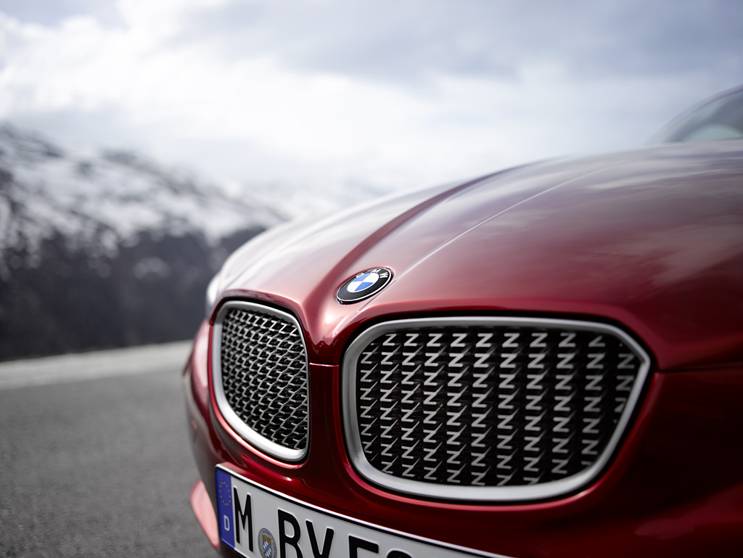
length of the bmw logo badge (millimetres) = 80
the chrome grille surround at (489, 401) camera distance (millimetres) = 749
